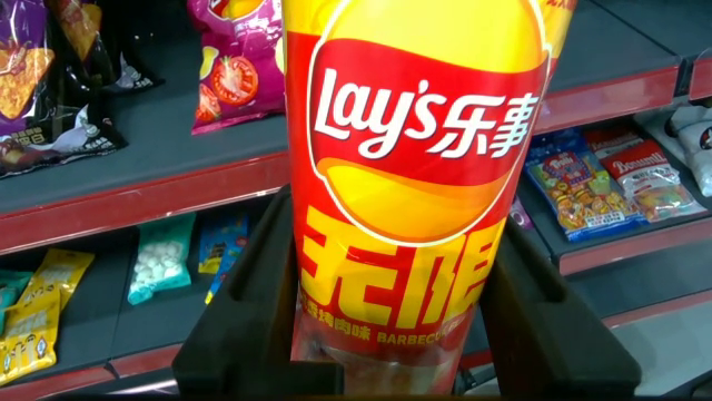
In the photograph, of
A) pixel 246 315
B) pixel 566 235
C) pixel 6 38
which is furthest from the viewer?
pixel 566 235

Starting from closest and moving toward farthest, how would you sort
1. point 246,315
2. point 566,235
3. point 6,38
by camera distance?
point 246,315 → point 6,38 → point 566,235

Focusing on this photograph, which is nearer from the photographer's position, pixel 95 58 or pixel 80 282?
pixel 95 58

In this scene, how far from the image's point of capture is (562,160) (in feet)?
2.642

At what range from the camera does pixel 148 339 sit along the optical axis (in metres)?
0.689

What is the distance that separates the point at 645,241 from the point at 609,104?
1.702 feet

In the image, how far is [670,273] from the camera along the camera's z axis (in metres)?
1.089

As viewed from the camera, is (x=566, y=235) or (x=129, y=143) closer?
(x=129, y=143)

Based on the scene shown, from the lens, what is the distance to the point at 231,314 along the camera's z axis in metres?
0.086

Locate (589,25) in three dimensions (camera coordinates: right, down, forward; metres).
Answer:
(0.274, -0.215, 0.428)

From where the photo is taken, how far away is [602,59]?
38.0cm

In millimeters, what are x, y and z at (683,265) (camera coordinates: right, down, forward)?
(989, 182, 1102)

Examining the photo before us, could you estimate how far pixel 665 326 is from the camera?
1.125 m

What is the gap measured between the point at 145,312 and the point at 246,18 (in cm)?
63.1

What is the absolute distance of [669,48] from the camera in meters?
0.378

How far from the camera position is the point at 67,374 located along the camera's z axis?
67.3 centimetres

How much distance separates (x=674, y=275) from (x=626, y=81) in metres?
1.039

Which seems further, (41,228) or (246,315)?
(41,228)

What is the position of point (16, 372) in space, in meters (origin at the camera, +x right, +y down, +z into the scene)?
(-0.636, 0.308, 0.664)

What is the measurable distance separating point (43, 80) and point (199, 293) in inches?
19.09

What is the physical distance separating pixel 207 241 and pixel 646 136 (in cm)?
103.5

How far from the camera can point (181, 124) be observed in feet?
1.334

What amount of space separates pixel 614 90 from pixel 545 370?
0.401 metres
